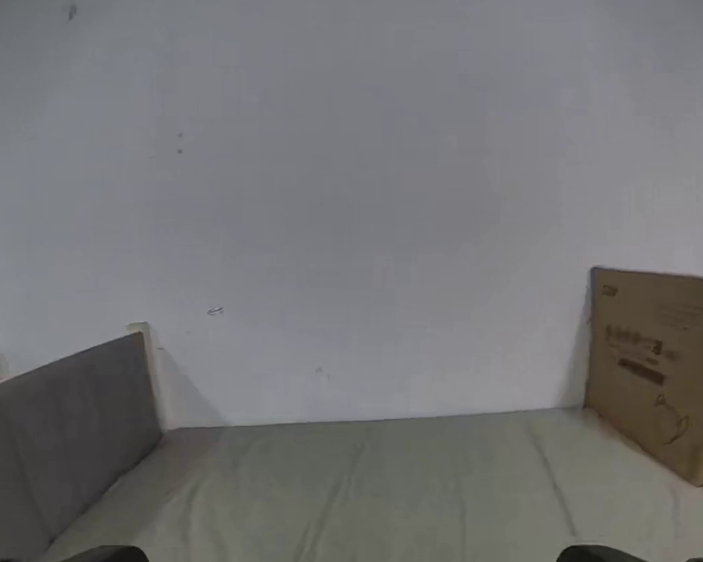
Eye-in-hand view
> Which is nearer to us in this shot, pixel 247,174 or pixel 131,404?
Pixel 131,404
> Where along the depth axis is pixel 38,505, counting from the camera? Report lengths in mm.
515 millimeters
> Please tell me the depth of pixel 127,340 as seen from the camera. Report lengths in mm.
1026 millimeters
> How much distance separates the camera from pixel 302,290? Report lengths in mm.
1160 millimeters
> How far is pixel 379,414 from where the picture was taken? Report lengths in mm.
1167 millimeters
